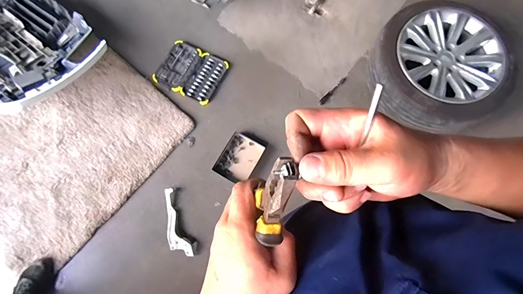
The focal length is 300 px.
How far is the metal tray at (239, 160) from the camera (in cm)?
144.9
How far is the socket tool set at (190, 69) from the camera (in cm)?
157.7
